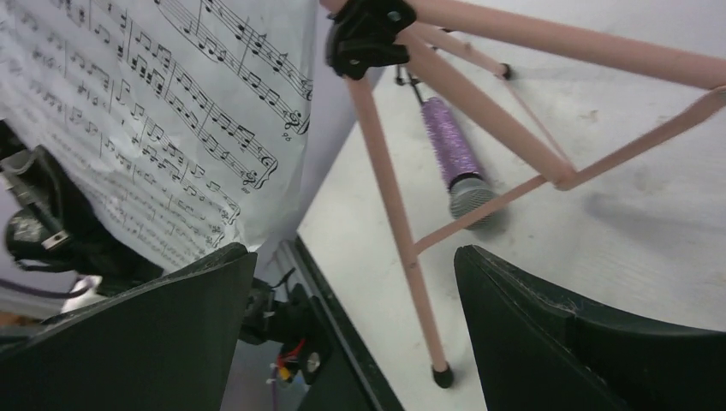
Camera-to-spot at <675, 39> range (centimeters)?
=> 31.7
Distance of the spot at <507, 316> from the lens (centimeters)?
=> 10.1
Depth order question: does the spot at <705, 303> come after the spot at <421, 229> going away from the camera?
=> No.
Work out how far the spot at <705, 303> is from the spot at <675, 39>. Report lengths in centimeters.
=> 22.8
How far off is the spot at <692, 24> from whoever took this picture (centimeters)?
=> 31.2
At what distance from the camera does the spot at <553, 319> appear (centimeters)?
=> 7.7
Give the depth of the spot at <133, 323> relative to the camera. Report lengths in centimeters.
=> 7.2
